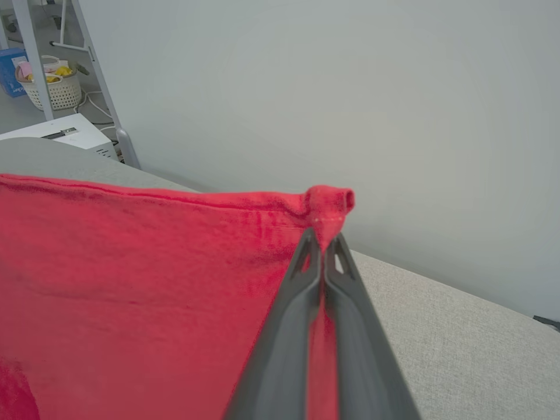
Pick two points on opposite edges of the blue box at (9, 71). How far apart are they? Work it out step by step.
Physical span: about 23.1 cm
Edge pixels: (5, 49), (14, 96)
Apparent span = sqrt((14 - 5)^2 + (96 - 49)^2) = 48 px
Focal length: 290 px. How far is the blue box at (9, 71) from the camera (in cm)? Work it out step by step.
Depth = focal length * physical span / apparent span = 290 * 23.1 / 48 = 139.6 cm
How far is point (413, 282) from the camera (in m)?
0.411
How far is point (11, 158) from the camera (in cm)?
48.4
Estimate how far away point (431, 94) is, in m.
0.410
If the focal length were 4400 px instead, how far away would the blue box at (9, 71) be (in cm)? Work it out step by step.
Depth = focal length * physical span / apparent span = 4400 * 23.1 / 48 = 2117.5 cm
